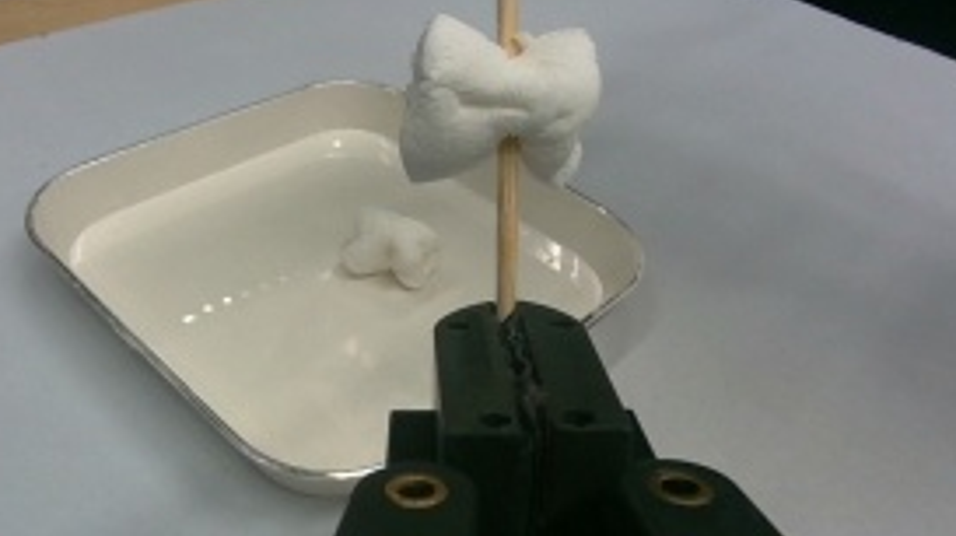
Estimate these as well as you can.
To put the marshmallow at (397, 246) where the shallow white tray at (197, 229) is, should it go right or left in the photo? Left
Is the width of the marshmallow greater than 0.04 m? No
